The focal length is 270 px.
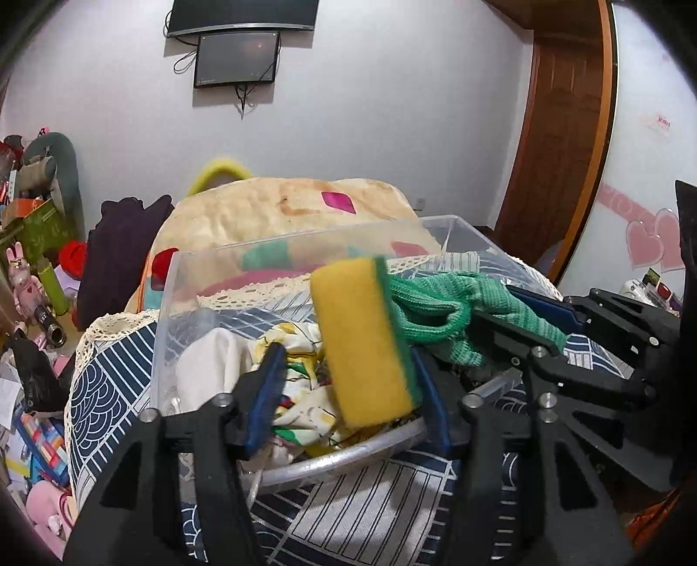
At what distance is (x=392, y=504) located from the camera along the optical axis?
0.117 meters

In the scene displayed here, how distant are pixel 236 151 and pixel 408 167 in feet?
3.505

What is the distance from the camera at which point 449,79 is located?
1291 mm

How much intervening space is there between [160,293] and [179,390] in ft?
1.436

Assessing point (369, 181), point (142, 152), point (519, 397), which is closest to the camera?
point (519, 397)

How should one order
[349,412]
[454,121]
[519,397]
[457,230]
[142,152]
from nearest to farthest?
1. [349,412]
2. [519,397]
3. [457,230]
4. [142,152]
5. [454,121]

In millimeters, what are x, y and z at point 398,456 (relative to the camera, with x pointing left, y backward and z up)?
(-31, -142, -111)

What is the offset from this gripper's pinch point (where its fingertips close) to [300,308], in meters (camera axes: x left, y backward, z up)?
(0.044, -0.109, 0.011)

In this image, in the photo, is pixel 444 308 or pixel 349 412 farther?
pixel 444 308

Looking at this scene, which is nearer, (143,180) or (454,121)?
(143,180)

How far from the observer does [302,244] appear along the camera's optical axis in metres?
0.211

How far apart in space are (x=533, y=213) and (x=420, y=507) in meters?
2.247

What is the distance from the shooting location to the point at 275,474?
74mm

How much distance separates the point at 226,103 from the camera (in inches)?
39.83

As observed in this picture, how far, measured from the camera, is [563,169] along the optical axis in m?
1.349

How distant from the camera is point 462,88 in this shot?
1352 mm

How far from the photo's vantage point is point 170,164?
1.070 meters

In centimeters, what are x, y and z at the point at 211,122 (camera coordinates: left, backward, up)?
(69.2, -104.2, 80.1)

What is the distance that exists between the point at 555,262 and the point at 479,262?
4.246 feet

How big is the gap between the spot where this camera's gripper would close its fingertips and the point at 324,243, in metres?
0.113

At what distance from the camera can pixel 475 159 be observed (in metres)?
1.753

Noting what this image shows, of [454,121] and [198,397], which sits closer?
[198,397]

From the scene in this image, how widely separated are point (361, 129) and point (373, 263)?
152.9 cm

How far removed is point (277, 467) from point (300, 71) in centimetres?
151.3

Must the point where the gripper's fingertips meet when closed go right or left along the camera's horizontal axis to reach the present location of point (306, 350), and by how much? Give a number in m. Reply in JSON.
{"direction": "left", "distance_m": 0.020}

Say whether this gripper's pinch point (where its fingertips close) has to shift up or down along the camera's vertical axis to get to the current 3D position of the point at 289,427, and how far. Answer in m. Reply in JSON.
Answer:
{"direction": "down", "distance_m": 0.021}

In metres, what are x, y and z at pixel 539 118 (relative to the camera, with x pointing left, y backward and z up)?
(-1.499, -1.406, 1.293)
